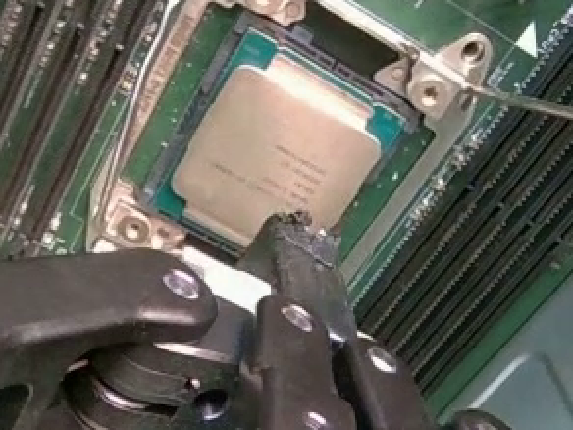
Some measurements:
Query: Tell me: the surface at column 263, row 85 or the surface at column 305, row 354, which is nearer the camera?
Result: surface at column 305, row 354
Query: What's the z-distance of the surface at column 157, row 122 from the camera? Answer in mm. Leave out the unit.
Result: 200
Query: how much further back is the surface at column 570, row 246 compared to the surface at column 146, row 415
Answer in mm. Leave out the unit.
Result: 113
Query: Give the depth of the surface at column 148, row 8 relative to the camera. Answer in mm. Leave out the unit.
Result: 188
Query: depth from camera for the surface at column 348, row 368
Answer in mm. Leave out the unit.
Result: 122
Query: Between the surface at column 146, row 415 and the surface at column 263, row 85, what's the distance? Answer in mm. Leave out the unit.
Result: 103
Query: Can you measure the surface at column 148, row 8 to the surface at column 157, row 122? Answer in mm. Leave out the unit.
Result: 28
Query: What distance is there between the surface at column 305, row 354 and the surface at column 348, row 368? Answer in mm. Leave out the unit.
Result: 15
